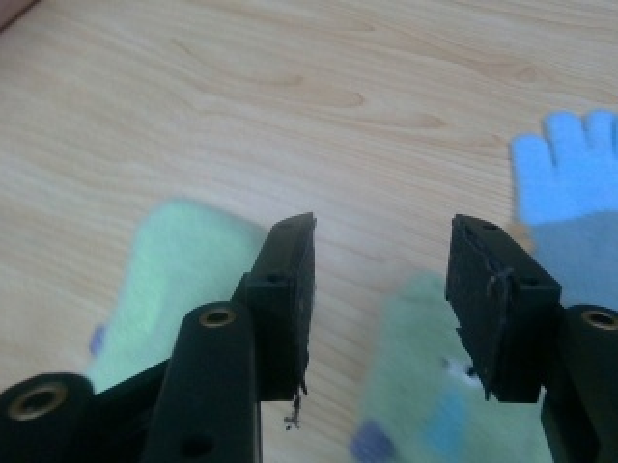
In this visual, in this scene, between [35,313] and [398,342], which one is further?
[35,313]

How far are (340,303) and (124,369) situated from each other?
0.312ft

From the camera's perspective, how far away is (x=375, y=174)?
229 mm

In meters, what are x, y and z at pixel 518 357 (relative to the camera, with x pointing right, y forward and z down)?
(0.034, 0.066, 0.021)

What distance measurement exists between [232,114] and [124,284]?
0.390 ft

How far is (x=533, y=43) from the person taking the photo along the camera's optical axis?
26.5 centimetres

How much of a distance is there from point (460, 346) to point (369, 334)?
4.4cm

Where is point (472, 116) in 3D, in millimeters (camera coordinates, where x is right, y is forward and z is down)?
(97, 242, -68)

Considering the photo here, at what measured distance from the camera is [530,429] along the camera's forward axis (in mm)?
147

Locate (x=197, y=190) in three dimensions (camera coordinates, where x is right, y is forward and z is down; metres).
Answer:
(-0.060, 0.234, -0.023)

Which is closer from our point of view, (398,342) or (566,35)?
(398,342)

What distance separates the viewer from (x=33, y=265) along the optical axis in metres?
0.222

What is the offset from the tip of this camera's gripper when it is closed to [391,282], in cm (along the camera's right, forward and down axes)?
(2.2, 8.9, 1.8)

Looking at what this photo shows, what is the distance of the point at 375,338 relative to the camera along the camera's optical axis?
0.189 metres

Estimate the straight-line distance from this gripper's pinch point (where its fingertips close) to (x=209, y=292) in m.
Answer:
0.088

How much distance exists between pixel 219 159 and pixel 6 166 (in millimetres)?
122

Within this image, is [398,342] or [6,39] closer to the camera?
[398,342]

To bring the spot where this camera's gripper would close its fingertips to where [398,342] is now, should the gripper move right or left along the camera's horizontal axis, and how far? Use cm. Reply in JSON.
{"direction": "right", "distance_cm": 1.8}

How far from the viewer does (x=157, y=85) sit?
272mm

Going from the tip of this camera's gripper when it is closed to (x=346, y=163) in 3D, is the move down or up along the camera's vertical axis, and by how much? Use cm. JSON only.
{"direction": "up", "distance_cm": 4.5}

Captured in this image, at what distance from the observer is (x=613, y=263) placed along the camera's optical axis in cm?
17.9

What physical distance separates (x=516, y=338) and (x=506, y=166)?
184 millimetres

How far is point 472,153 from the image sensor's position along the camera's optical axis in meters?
0.230

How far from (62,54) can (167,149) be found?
0.117m

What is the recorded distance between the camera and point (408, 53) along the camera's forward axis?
0.883ft

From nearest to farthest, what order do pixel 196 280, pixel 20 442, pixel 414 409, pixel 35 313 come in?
pixel 20 442, pixel 414 409, pixel 196 280, pixel 35 313

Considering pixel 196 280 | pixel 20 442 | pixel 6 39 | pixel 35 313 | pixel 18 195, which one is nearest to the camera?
pixel 20 442
